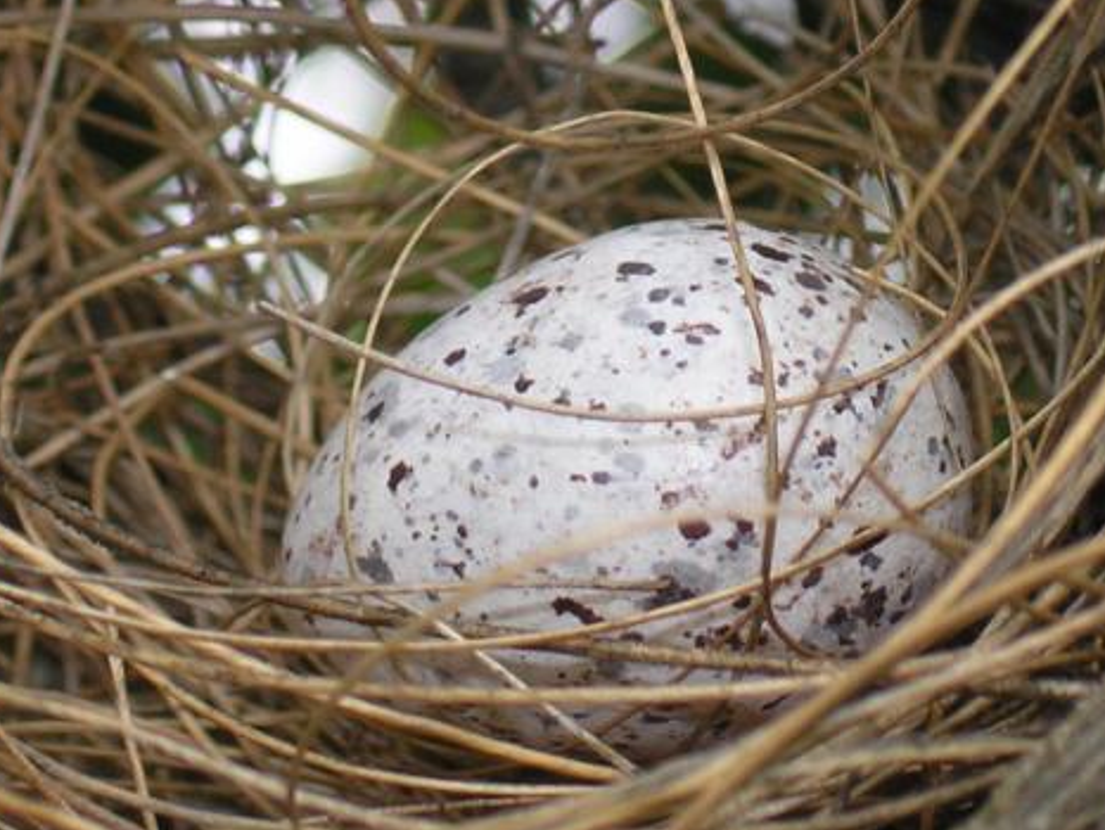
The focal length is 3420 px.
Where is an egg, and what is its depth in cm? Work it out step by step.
Pixel: (646, 475)
Endpoints: (280, 553), (966, 409)
Apparent span = sqrt((966 - 280)^2 + (553 - 409)^2) = 701 px
True span: about 2.2 cm
Distance = focal length * true span / apparent span = 3420 * 2.2 / 701 = 10.7 cm
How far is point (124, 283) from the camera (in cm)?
12.4
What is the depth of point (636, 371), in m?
0.11
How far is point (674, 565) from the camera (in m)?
0.11
